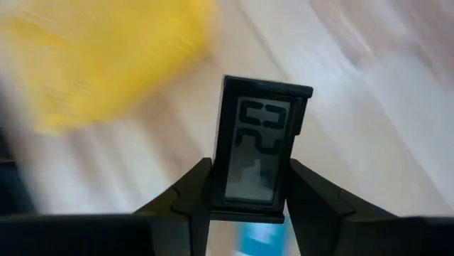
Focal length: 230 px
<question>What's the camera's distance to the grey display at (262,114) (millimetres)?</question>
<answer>Depth: 89 millimetres.</answer>
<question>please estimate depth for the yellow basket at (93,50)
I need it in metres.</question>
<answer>Approximately 0.228 metres.</answer>
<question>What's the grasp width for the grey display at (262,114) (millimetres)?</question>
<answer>Maybe 19 millimetres.</answer>
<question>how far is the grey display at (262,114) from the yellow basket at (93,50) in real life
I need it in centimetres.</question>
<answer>Somewhere around 21.6 centimetres.</answer>
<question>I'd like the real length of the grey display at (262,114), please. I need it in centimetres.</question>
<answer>About 4.1 centimetres, I think.</answer>
